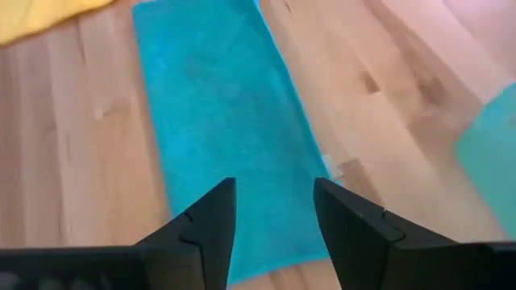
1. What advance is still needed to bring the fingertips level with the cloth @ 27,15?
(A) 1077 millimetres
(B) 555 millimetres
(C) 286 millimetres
(C)
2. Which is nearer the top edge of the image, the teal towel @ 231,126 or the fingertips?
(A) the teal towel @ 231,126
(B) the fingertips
(A)
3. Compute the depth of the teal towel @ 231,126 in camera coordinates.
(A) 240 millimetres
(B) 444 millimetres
(A)
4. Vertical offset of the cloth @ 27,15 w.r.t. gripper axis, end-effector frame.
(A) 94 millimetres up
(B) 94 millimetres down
(A)
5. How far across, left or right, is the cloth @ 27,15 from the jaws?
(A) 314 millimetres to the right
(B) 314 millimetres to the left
(B)
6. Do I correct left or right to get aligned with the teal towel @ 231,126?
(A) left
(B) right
(A)
